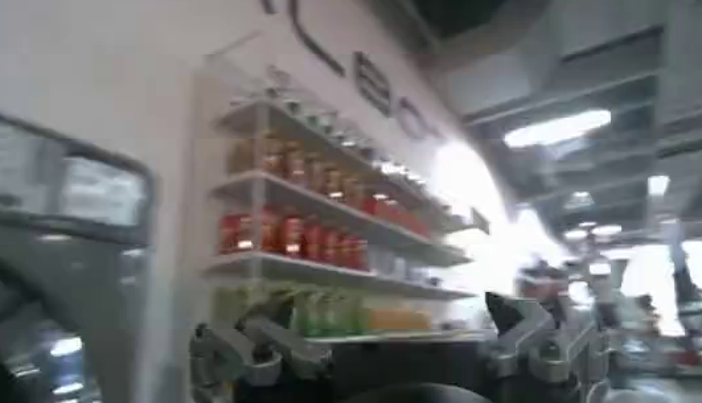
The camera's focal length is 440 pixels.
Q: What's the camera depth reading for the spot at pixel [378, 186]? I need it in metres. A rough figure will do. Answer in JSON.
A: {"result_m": 2.7}
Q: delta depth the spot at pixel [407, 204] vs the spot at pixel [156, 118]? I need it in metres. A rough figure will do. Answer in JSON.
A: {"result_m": 1.4}
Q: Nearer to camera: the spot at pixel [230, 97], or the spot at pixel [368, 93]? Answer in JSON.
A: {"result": "spot at pixel [230, 97]"}
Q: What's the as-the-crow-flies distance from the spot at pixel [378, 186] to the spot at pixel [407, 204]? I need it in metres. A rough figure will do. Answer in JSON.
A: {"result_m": 0.4}
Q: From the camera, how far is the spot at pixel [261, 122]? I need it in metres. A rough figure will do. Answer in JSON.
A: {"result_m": 1.7}
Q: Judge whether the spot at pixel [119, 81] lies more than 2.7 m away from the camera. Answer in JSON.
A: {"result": false}
